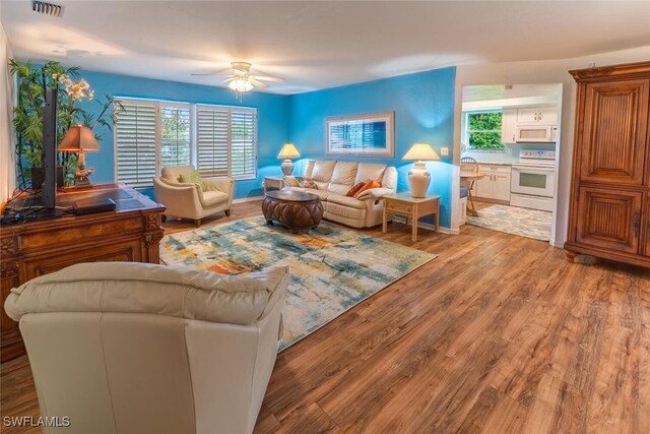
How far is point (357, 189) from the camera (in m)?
5.664
